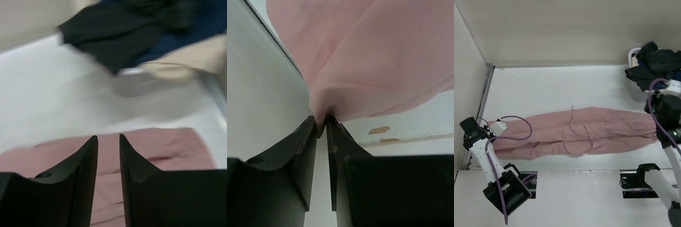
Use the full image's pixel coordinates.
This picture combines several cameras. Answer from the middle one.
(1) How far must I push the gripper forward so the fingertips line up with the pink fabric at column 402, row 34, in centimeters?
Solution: Around 2.9 centimeters forward.
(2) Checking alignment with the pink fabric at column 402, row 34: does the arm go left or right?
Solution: Confirmed: right.
